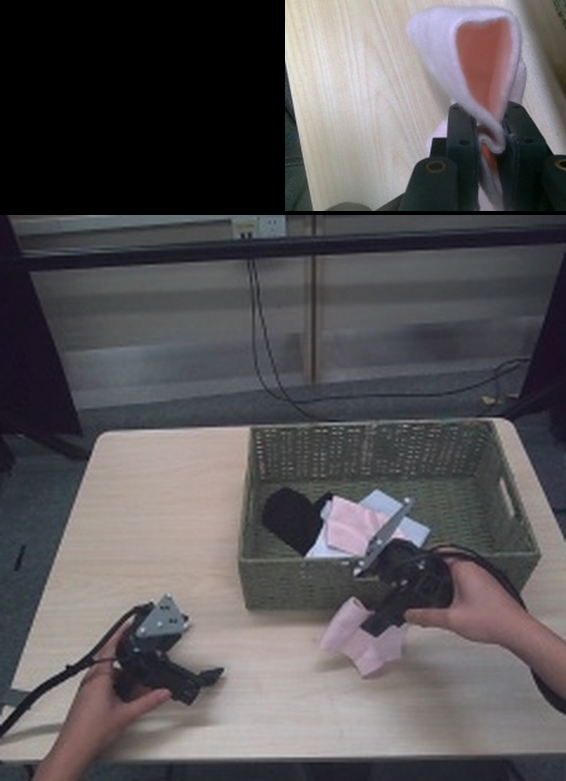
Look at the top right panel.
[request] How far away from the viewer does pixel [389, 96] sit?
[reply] 7.4 in
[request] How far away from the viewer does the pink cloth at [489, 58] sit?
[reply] 4.2 in
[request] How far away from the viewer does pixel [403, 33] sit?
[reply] 7.5 in
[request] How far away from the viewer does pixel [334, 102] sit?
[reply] 8.0 in
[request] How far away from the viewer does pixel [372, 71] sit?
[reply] 7.7 in
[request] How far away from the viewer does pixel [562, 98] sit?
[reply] 5.8 in
